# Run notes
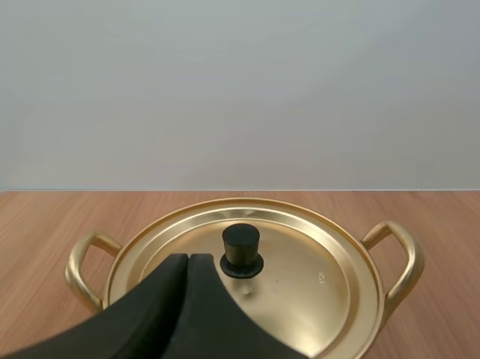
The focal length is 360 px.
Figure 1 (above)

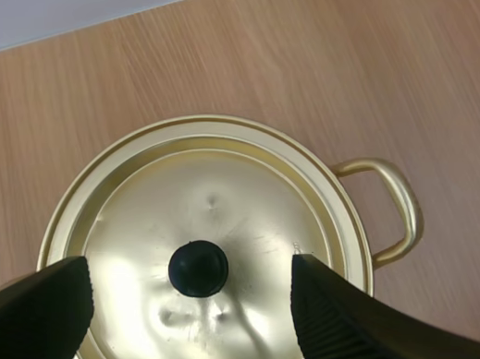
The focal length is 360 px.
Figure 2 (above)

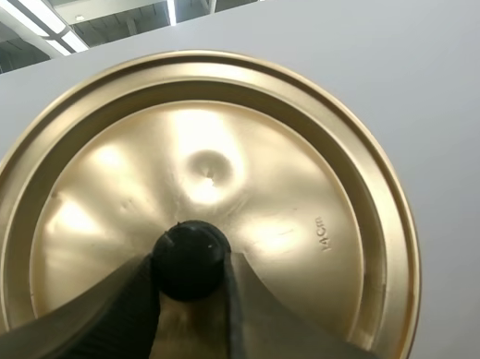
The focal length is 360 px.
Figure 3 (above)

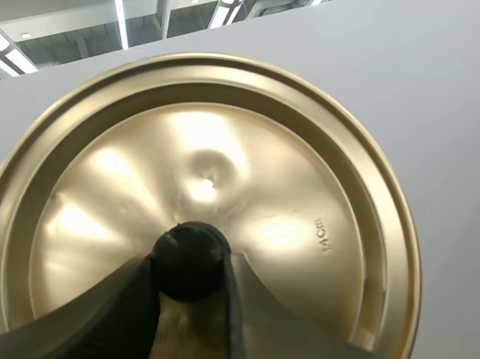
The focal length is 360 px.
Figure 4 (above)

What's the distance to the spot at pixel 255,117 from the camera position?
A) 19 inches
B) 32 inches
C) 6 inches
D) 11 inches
C) 6 inches
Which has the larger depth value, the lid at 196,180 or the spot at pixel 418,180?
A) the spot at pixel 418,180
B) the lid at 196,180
A) the spot at pixel 418,180
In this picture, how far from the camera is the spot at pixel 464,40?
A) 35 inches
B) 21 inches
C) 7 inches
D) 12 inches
B) 21 inches
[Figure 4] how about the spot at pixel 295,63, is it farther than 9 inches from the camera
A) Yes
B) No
A) Yes
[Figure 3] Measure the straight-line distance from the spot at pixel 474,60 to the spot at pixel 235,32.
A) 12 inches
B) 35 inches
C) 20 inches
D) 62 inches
A) 12 inches
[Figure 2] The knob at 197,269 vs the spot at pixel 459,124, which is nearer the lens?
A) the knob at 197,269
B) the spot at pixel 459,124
A) the knob at 197,269
